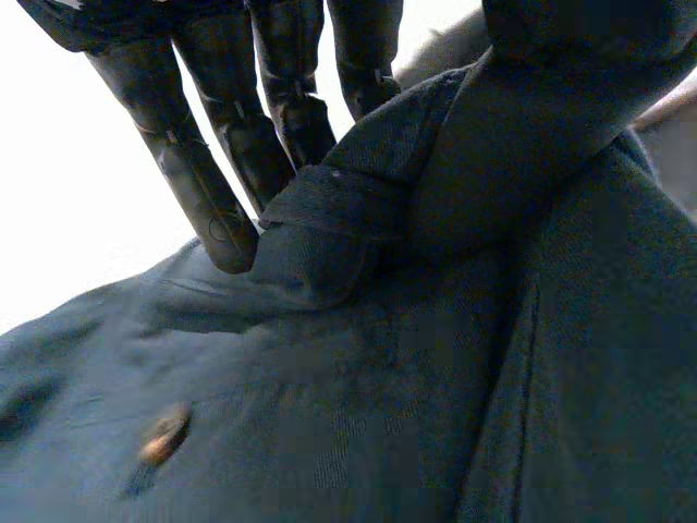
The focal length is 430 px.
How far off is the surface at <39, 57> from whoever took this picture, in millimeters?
727 mm.
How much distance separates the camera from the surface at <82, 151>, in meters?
0.722 m.
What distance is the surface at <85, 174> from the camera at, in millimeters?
711 mm.
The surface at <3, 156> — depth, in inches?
25.1 in.
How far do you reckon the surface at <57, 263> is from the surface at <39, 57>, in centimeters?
38.0 cm.
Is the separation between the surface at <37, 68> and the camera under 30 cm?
No.
